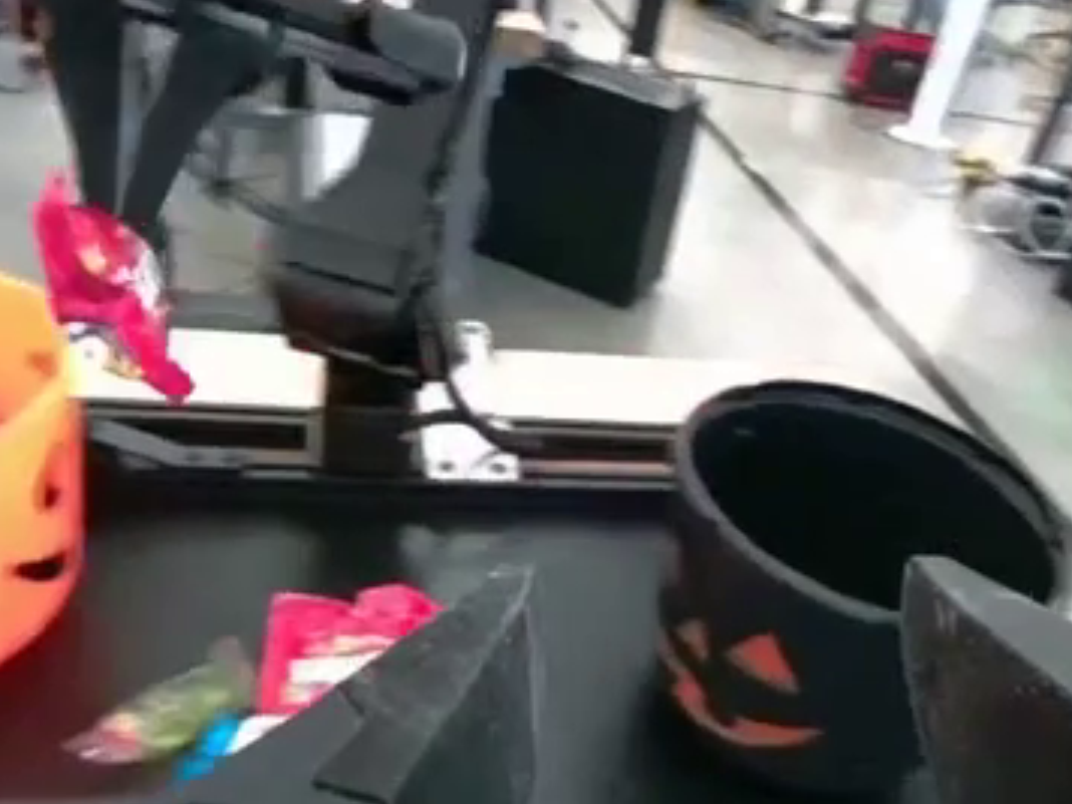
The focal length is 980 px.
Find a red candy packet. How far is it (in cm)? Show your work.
Position in the image: (97, 260)
Opposite edges: (51, 308), (158, 277)
Span in pixels = sqrt((158 - 51)**2 + (308 - 277)**2) = 111 px
Actual span ~ 3.2 cm
Distance = focal length * actual span / span in pixels = 980 * 3.2 / 111 = 28.3 cm
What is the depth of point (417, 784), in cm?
6.5
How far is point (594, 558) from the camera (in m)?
0.558
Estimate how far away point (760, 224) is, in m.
3.495
